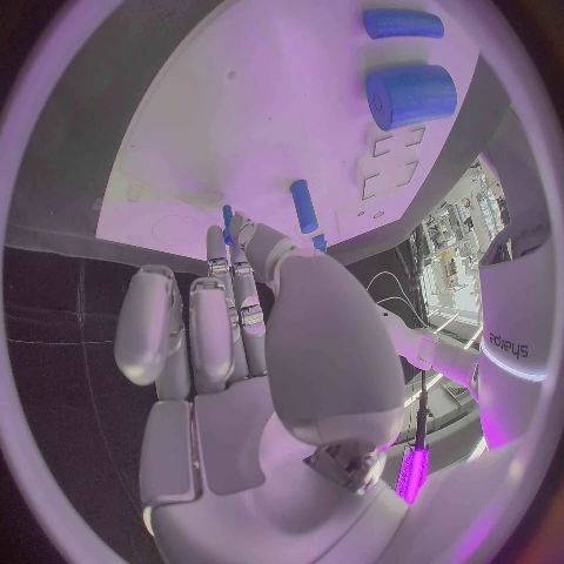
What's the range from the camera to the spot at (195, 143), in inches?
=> approx. 3.4in
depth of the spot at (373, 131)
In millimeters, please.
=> approx. 98mm
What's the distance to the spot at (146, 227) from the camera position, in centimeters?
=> approx. 14.2cm
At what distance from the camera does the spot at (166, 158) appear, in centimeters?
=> approx. 8.6cm
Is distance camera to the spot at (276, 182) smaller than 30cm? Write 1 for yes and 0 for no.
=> 1
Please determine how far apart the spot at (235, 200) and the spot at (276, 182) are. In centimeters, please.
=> approx. 4.4cm
